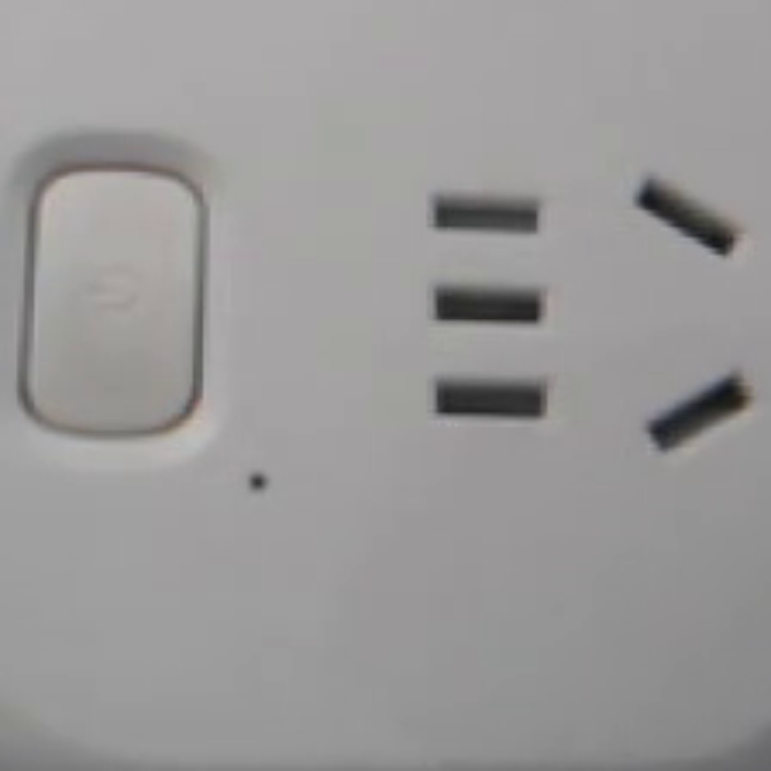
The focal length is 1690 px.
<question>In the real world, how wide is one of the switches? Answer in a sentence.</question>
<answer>Edge to edge, the switches span 11 mm.</answer>
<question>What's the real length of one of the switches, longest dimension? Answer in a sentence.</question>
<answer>The longest measurement of one of the switches is around 17 mm.</answer>
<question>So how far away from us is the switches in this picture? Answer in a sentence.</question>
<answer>Along the camera's viewing axis, the switches are 108 mm out.</answer>
